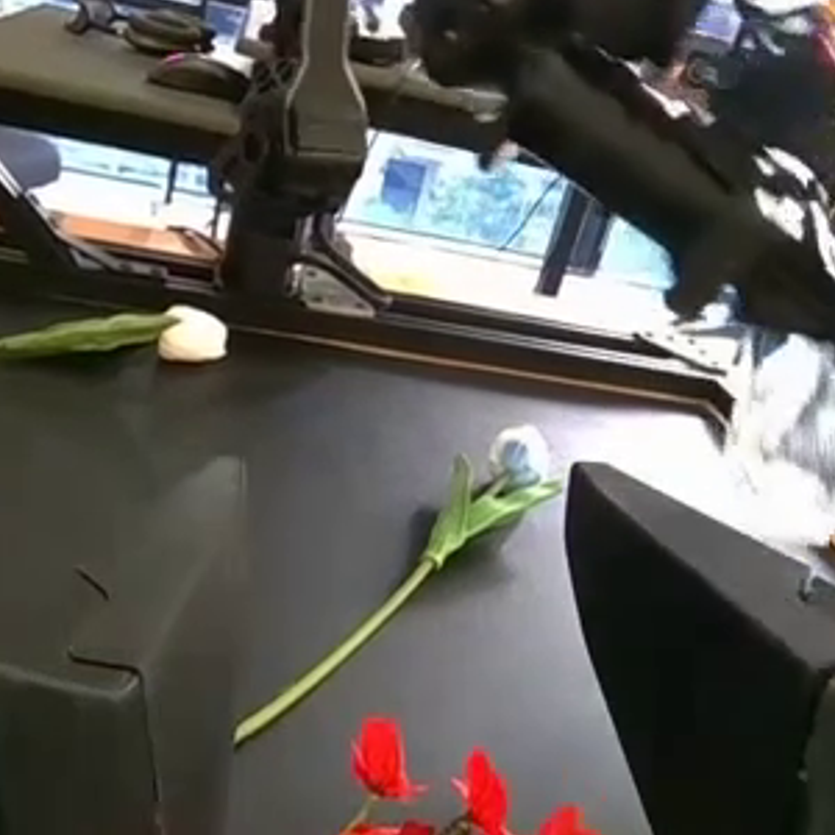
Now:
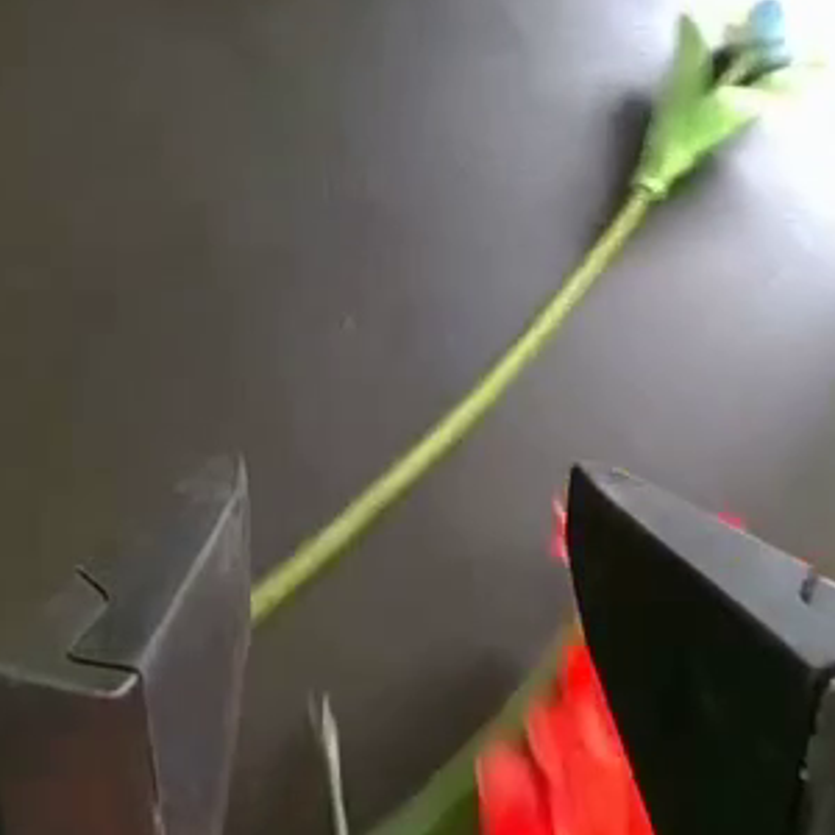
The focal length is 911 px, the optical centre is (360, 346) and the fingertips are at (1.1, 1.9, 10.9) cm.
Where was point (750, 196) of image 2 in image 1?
[505, 569]
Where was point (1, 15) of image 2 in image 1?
out of view
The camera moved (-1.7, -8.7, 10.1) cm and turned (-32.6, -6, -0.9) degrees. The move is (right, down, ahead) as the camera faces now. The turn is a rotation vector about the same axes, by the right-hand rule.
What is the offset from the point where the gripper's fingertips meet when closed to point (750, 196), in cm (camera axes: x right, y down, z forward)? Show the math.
In image 1: (505, 569)
Lens distortion: small
Corrected for the turn = (505, 569) rotated by (32.6, 6, 0.9) degrees = (613, 37)
Disparity in y = 37 - 196 = -159 px
Pixels from centre = 37 - 346 = -309 px
Depth = (focal length · move down - pixels from centre · move ahead) / disparity = (911 · (-8.7) - (-309) · 10.1) / (-159) = (-7925.7 - (-3120.9)) / (-159) = -4804.8 / (-159) = 30.2 cm
Right of the camera = (x - centre x) · depth / focal length = (750 - 360) · 30.2 / 911 = 12.9 cm
Down from the camera = (y - centre y) · depth / focal length = (196 - 346) · 30.2 / 911 = -5.0 cm
From the fingertips = (right, down, depth) - fingertips = (12.9, -5.0, 30.2) - (1.1, 1.9, 10.9) = (11.8, -6.9, 19.3) cm
If I closed now, would that point be between the fingertips? no
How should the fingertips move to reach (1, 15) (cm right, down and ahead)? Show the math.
In image 1: out of view, so can't triangulate
Estimated depth ≈ 29.3 cm
Right of the camera ≈ -11.7 cm
Down from the camera ≈ -10.7 cm
From the fingertips = (right, down, depth) - fingertips = (-11.7, -10.7, 29.3) - (1.1, 1.9, 10.9) = (-12.8, -12.6, 18.4) cm
If I closed now, would that point be between the fingertips? no
